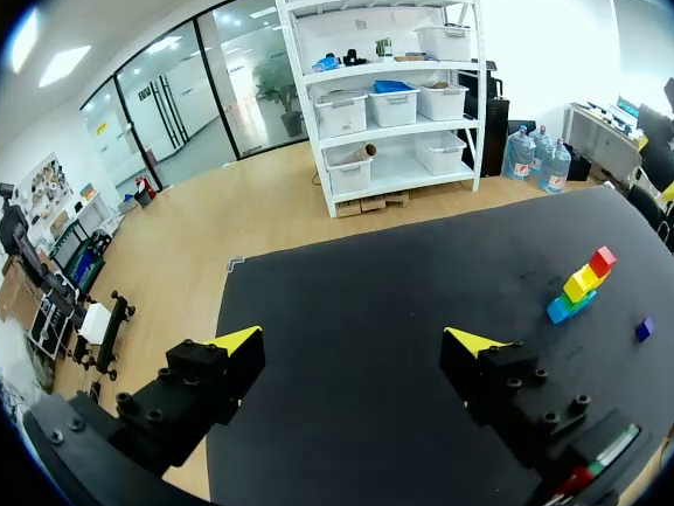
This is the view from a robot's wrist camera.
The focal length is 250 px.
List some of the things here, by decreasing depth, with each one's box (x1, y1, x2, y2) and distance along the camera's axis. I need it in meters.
- green potted plant: [253, 51, 303, 137], 2.376 m
- cardboard box: [335, 200, 362, 217], 1.723 m
- cardboard box: [361, 195, 387, 213], 1.699 m
- large water bottle: [502, 125, 535, 181], 1.613 m
- white plastic bin: [325, 146, 373, 195], 1.582 m
- white plastic bin: [415, 132, 466, 175], 1.512 m
- large water bottle: [531, 125, 551, 174], 1.500 m
- white plastic bin: [418, 84, 468, 120], 1.280 m
- white plastic bin: [368, 86, 421, 127], 1.271 m
- white plastic bin: [314, 91, 368, 137], 1.267 m
- yellow block: [444, 327, 510, 358], 0.085 m

